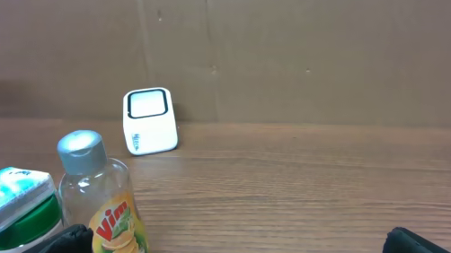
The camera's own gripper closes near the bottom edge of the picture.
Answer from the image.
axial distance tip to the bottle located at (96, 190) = 118 millimeters
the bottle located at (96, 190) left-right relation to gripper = Left
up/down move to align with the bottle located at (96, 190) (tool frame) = 65 millimeters down
